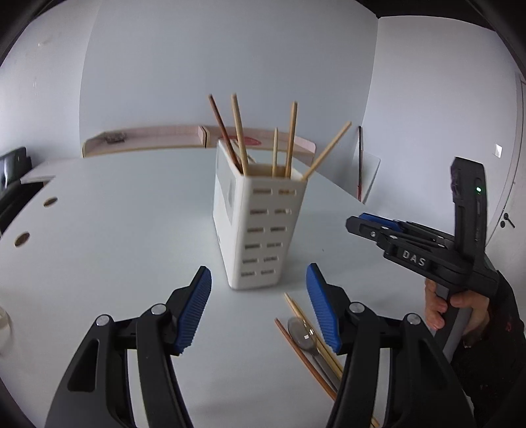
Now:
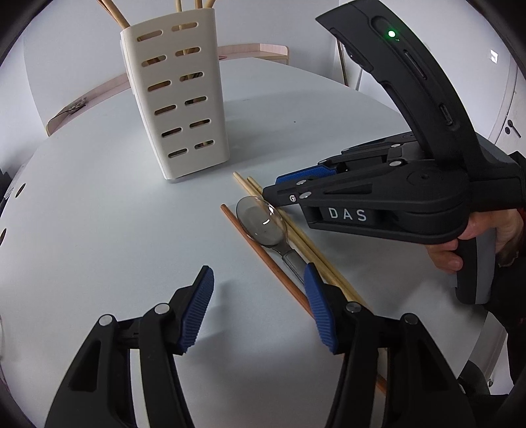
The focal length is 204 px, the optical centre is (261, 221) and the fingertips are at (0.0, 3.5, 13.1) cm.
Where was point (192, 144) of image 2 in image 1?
[260, 267]
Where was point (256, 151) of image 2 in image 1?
[296, 276]
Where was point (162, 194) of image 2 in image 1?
[225, 297]
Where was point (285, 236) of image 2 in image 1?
[315, 345]
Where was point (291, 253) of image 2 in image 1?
[318, 355]
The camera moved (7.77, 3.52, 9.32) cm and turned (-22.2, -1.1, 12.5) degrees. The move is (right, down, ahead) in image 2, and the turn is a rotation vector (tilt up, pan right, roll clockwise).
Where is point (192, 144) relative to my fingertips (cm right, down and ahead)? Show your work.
Same point in image 1: (260, 267)
Lens distortion: too large to triangulate
Depth by eye ≈ 19.9 cm
Right of the camera ≈ -7.5 cm
Down from the camera ≈ -8.3 cm
Offset = (right, down, depth) - fingertips = (-7.5, -8.3, 19.9) - (0.0, 3.5, 13.1) = (-7.5, -11.8, 6.8) cm
Between the fingers? no
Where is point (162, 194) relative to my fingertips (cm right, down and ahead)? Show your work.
Same point in image 1: (225, 297)
Lens distortion: too large to triangulate
Depth by eye ≈ 20.4 cm
Right of the camera ≈ -10.9 cm
Down from the camera ≈ -2.9 cm
Offset = (right, down, depth) - fingertips = (-10.9, -2.9, 20.4) - (0.0, 3.5, 13.1) = (-10.9, -6.4, 7.3) cm
Between the fingers? no
